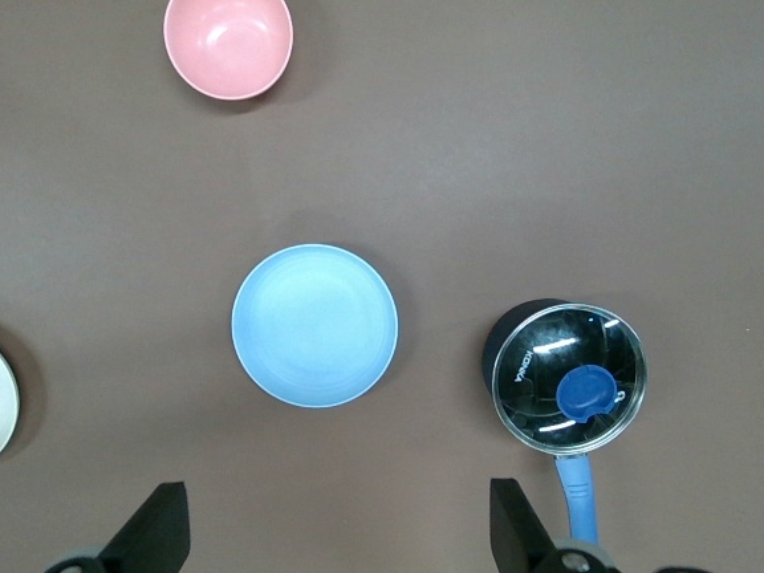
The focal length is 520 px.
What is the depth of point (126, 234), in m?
0.625
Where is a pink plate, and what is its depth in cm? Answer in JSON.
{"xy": [227, 29], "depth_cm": 58.3}
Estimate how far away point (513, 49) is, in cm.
59.0
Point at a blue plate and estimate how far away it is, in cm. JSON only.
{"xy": [315, 326], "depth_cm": 64.0}
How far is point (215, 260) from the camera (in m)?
0.631
